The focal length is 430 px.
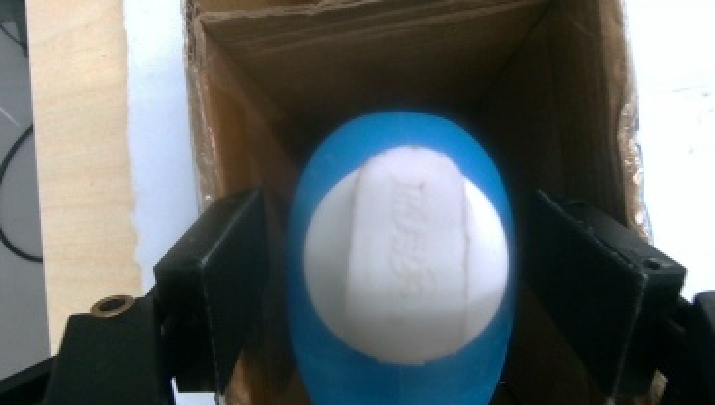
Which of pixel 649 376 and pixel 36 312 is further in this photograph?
pixel 36 312

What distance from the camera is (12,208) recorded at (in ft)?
3.411

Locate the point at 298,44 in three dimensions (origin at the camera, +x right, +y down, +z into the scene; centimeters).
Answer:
(-1.6, -4.3, 11.6)

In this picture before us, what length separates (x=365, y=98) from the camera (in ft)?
0.543

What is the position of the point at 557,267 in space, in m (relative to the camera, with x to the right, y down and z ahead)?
(0.040, 0.013, 0.085)

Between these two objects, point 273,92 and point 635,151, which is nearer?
point 635,151

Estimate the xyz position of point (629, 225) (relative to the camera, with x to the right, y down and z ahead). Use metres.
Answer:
(0.052, 0.004, 0.081)

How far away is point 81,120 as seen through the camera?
304 millimetres

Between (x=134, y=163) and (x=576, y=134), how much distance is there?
275mm

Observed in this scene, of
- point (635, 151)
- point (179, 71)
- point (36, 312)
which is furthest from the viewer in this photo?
point (36, 312)

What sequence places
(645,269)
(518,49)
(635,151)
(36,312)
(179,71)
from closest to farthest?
(645,269), (635,151), (518,49), (179,71), (36,312)

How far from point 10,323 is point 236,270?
4.219 feet

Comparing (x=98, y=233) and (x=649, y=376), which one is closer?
(x=649, y=376)

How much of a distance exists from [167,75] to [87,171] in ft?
0.301

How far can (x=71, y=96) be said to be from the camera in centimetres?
30.6

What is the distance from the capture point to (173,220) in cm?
28.2

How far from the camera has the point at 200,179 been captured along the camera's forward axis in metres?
0.087

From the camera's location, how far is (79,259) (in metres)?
0.298

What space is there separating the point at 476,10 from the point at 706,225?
8.79 inches

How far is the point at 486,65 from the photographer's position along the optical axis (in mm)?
148

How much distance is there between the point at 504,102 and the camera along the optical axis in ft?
0.529

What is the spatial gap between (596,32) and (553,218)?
4.6 cm

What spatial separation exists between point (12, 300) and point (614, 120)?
1321 millimetres
